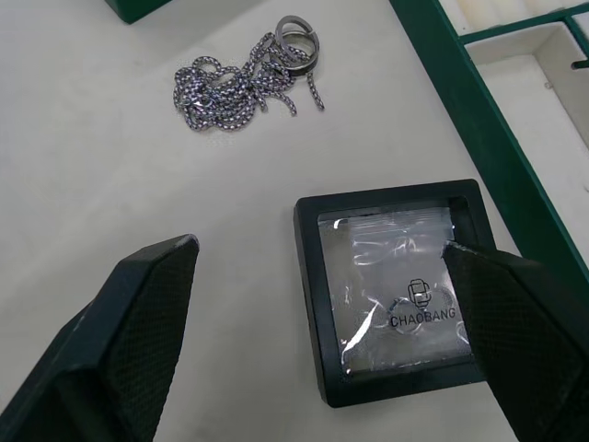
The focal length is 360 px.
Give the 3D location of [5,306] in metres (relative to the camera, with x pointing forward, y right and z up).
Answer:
(0.124, -0.101, -0.030)

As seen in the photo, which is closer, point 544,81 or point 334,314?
point 334,314

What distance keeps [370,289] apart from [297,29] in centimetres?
11.9

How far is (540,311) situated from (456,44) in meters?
0.118

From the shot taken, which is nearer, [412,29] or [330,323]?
[330,323]

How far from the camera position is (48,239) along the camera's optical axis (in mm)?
130

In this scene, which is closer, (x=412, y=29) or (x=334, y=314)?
(x=334, y=314)

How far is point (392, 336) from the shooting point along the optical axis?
127mm

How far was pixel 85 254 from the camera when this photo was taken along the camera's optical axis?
129 mm

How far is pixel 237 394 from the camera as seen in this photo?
0.116 meters

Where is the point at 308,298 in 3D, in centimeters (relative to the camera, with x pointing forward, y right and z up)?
(12.1, 0.5, -2.7)

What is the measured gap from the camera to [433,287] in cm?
13.3

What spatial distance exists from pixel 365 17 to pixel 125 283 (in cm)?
15.9

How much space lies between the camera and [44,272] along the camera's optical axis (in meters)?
0.127

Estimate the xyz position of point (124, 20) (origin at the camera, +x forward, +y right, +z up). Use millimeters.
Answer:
(154, -74, 86)

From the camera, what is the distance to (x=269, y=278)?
13.0 cm

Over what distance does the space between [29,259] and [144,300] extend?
0.092m

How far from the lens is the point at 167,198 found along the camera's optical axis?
137 millimetres

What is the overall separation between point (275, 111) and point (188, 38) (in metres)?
0.052

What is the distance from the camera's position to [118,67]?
14.9 cm

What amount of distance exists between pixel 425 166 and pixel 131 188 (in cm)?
11.7
